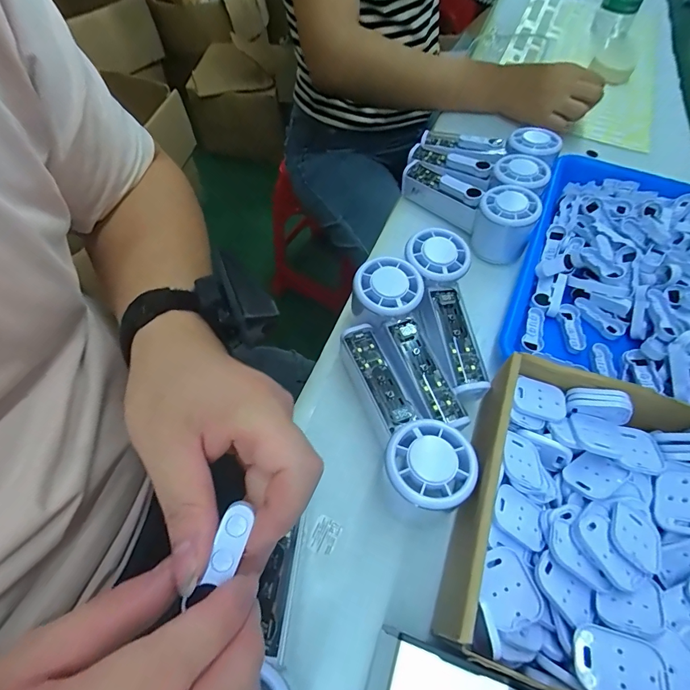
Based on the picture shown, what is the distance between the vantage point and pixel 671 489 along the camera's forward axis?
0.831ft

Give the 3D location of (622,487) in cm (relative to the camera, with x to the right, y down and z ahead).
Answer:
(18.1, 9.3, 25.9)

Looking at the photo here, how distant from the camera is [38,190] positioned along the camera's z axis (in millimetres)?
205

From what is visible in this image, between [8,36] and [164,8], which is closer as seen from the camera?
[8,36]

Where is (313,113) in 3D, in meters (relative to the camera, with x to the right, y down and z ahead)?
(-0.060, -0.444, 0.761)

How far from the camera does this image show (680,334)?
0.34 m

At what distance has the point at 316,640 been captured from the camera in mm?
251

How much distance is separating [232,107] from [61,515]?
177.2 centimetres

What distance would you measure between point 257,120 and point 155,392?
1.70m

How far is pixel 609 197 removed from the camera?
0.44m

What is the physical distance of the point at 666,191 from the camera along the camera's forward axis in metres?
0.46

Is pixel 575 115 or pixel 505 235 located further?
pixel 575 115

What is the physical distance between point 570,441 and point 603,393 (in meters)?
0.04

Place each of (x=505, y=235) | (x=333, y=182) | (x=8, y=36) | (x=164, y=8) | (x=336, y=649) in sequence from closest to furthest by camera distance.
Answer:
(x=8, y=36), (x=336, y=649), (x=505, y=235), (x=333, y=182), (x=164, y=8)

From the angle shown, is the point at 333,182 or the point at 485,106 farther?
the point at 333,182

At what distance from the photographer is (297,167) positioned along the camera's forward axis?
2.677ft

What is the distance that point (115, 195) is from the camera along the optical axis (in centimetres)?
29.7

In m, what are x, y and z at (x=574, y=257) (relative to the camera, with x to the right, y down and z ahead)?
(0.229, -0.087, 0.397)

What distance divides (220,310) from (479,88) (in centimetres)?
54.4

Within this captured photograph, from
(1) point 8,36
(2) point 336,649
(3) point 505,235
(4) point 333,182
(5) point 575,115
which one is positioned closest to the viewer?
(1) point 8,36

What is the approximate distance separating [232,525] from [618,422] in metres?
0.27

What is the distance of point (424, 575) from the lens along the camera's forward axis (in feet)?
0.86

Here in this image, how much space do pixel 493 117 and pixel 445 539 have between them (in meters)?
0.56
